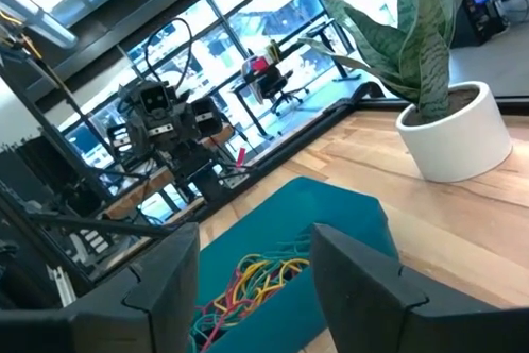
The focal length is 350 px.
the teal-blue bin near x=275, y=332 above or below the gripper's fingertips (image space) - below
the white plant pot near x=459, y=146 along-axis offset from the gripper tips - 25.0 centimetres
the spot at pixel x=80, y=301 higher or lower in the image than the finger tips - lower
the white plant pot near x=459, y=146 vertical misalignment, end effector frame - 3.2 centimetres down
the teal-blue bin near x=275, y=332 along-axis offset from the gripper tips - 13.8 centimetres
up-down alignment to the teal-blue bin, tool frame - 16.8 centimetres down
